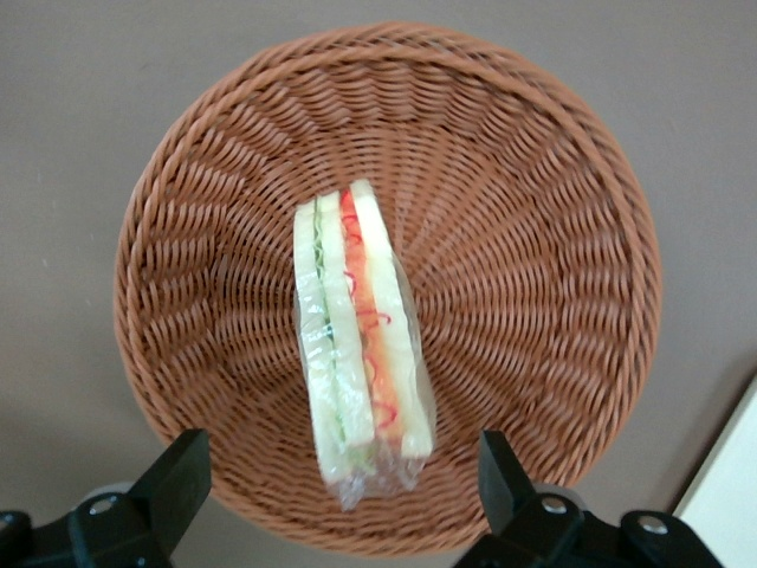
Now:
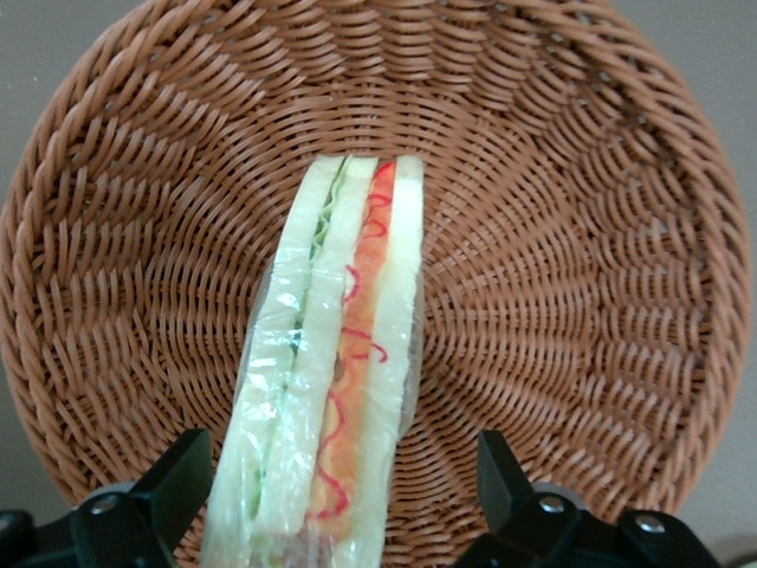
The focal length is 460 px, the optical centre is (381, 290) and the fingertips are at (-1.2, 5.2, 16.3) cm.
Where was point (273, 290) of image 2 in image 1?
[303, 307]
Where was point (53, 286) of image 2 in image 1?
[153, 326]
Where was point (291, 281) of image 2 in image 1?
[312, 296]
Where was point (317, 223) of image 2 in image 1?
[314, 252]
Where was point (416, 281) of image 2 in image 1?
[393, 263]
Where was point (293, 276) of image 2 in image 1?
[312, 293]
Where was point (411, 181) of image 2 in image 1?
[366, 198]
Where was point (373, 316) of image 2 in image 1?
[372, 297]
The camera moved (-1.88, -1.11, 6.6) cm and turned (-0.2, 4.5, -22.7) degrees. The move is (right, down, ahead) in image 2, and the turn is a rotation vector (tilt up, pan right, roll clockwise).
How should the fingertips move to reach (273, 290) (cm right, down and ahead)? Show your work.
Match in image 1: (303, 307)
Lens distortion: small
Corrected for the turn = (303, 307) rotated by (0.2, -4.5, 22.7) degrees = (266, 267)
Shift in y = 267 - 290 = -23 px
Pixels from centre = 267 - 290 = -23 px
Depth = (focal length · move down - pixels from centre · move ahead) / shift = (460 · (-1.11) - (-23) · 6.6) / (-23) = (-510.6 - (-151.8)) / (-23) = -358.8 / (-23) = 15.6 cm
Right of the camera = (x - centre x) · depth / focal length = (273 - 381) · 15.6 / 460 = -3.7 cm
Down from the camera = (y - centre y) · depth / focal length = (290 - 290) · 15.6 / 460 = 0.0 cm
Offset = (right, down, depth) - fingertips = (-3.7, 0.0, 15.6) - (-1.2, 5.2, 16.3) = (-2.5, -5.2, -0.7) cm
Between the fingers? no
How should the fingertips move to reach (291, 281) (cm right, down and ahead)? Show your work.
Match in image 1: (312, 296)
Lens distortion: small
Corrected for the turn = (312, 296) rotated by (0.2, -4.5, 22.7) degrees = (279, 260)
Shift in y = 260 - 281 = -21 px
Pixels from centre = 260 - 290 = -30 px
Depth = (focal length · move down - pixels from centre · move ahead) / shift = (460 · (-1.11) - (-30) · 6.6) / (-21) = (-510.6 - (-198)) / (-21) = -312.6 / (-21) = 14.9 cm
Right of the camera = (x - centre x) · depth / focal length = (291 - 381) · 14.9 / 460 = -2.9 cm
Down from the camera = (y - centre y) · depth / focal length = (281 - 290) · 14.9 / 460 = -0.3 cm
Offset = (right, down, depth) - fingertips = (-2.9, -0.3, 14.9) - (-1.2, 5.2, 16.3) = (-1.7, -5.5, -1.4) cm
Between the fingers? no
